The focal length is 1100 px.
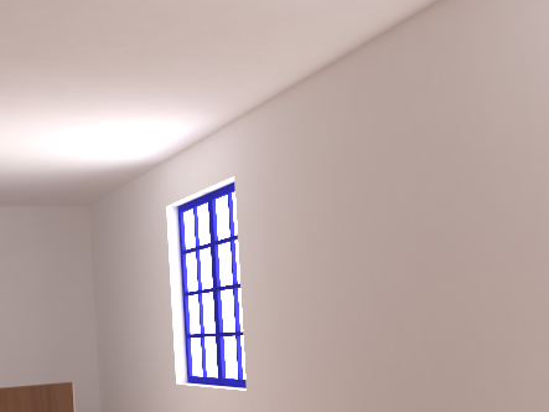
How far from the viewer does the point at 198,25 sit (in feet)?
16.8

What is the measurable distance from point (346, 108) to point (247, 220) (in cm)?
168

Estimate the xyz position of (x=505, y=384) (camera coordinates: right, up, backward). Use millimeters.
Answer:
(929, -716, -4340)

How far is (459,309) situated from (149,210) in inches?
206

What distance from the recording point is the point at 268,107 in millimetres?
6845

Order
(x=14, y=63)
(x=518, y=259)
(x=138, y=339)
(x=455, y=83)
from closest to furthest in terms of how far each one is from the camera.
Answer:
(x=518, y=259) → (x=455, y=83) → (x=14, y=63) → (x=138, y=339)

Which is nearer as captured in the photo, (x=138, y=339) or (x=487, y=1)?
(x=487, y=1)

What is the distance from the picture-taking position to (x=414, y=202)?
5.07 meters

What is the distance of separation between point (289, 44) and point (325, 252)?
119 cm

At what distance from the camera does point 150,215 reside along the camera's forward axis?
9.53 metres

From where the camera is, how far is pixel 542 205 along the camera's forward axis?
410 centimetres

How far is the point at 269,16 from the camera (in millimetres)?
5017

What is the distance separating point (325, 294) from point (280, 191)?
87cm

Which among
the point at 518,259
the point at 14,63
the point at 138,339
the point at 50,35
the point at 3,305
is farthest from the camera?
the point at 3,305

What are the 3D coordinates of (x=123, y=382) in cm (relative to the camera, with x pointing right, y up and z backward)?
(-144, -170, -1064)

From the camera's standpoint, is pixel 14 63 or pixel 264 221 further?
pixel 264 221

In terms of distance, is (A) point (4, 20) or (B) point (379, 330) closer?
(A) point (4, 20)

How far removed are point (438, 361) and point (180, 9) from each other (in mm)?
1897

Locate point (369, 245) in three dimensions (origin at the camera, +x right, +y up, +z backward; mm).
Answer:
(479, -195, -5519)

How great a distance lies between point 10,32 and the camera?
16.9 feet

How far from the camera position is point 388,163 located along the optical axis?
532 centimetres

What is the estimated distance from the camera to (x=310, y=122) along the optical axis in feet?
20.4

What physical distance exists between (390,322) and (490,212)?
105 centimetres
